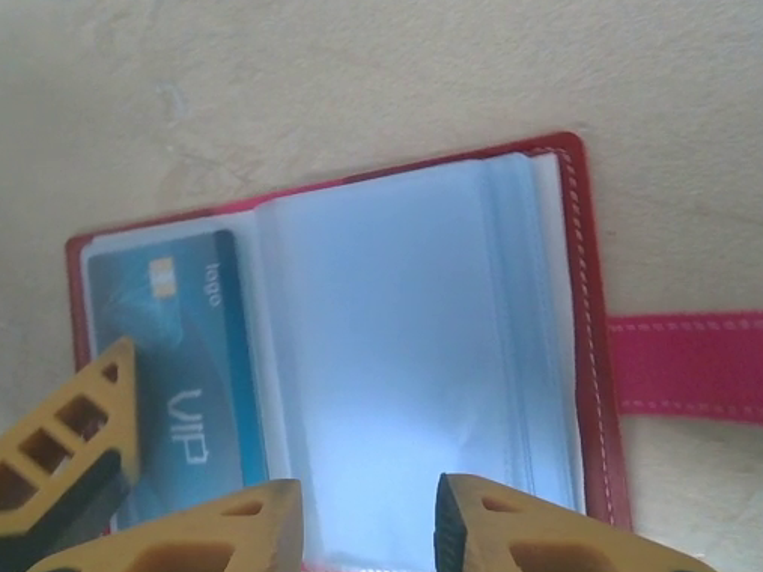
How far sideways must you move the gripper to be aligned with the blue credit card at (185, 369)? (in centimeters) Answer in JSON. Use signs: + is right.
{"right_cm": -5.4}
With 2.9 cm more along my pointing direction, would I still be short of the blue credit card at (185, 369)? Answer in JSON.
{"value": true}
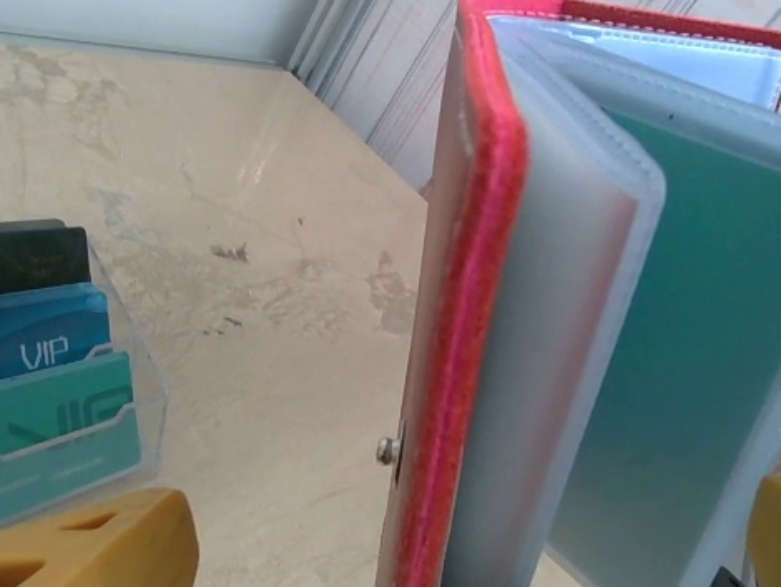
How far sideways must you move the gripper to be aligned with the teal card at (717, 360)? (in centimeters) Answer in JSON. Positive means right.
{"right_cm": 3.4}
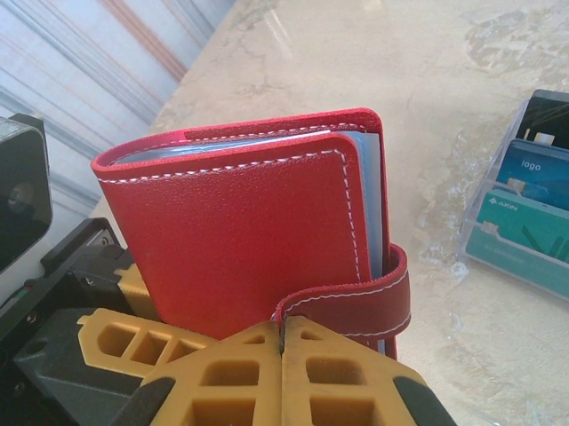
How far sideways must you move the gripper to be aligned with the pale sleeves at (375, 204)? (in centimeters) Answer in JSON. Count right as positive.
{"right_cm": 2.3}
